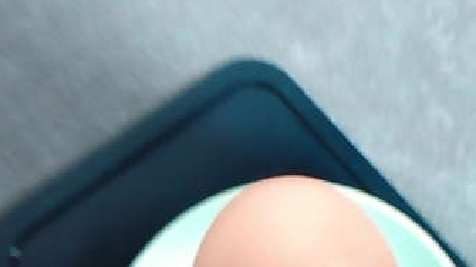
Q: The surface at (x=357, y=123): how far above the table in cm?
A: 0.0
